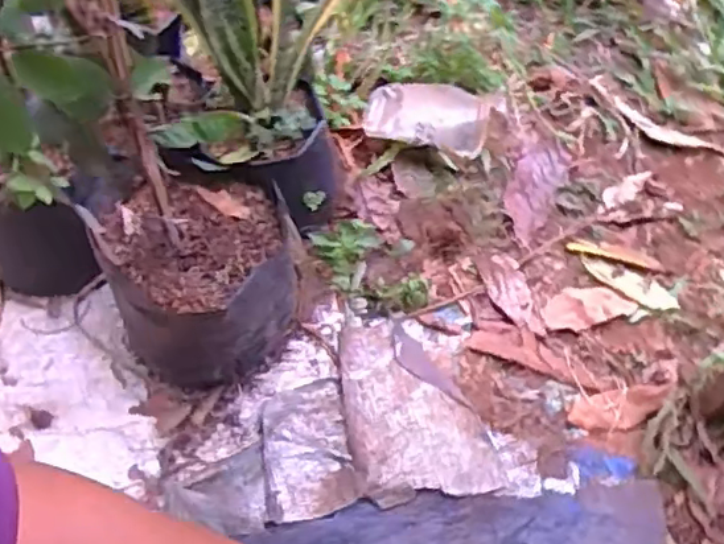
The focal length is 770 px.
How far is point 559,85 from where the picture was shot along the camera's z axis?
1065 millimetres

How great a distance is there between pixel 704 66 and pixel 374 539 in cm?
79.7

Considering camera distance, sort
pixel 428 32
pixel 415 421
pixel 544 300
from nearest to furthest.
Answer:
pixel 415 421
pixel 544 300
pixel 428 32

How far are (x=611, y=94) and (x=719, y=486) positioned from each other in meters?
0.538

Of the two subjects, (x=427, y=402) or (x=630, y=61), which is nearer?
(x=427, y=402)

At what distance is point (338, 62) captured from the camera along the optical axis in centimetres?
105.7

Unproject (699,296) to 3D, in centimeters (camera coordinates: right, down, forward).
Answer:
(41.1, 3.0, 93.8)

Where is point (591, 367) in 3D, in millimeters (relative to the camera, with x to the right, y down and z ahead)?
(262, 110, 882)

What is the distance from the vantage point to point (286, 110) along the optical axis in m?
0.855

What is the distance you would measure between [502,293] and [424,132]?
0.236 m

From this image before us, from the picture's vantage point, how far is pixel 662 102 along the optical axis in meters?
1.082

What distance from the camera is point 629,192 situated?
3.236 ft

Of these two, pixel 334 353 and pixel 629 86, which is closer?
pixel 334 353

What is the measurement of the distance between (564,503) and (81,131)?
1.931 ft

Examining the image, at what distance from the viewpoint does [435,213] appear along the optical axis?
3.170ft

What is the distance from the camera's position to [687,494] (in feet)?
2.627

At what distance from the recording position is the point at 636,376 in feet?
2.863

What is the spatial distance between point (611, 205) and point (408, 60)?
0.324 metres

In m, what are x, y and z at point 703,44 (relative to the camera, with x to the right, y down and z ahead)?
(0.487, -0.325, 1.099)

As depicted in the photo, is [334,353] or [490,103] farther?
[490,103]

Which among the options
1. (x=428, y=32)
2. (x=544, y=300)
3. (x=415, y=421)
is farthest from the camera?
(x=428, y=32)

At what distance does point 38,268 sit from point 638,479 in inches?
28.20

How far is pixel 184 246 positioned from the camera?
768 millimetres
